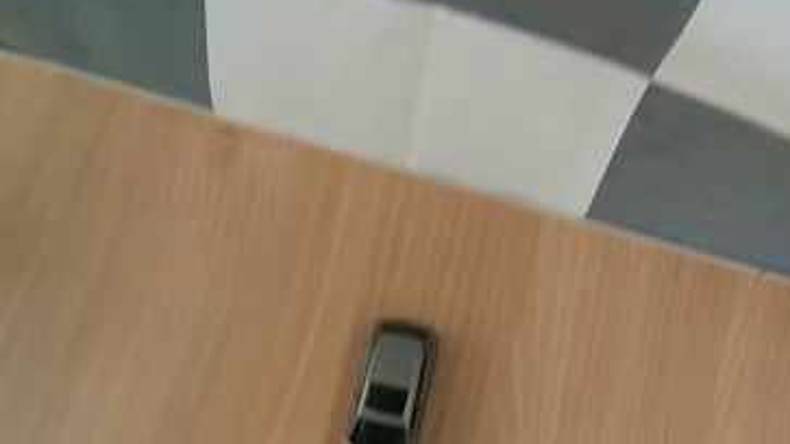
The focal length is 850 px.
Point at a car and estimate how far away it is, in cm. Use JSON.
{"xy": [395, 379], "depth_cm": 30.0}
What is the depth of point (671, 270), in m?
0.348
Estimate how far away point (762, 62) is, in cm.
25.2
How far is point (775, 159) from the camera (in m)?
0.293
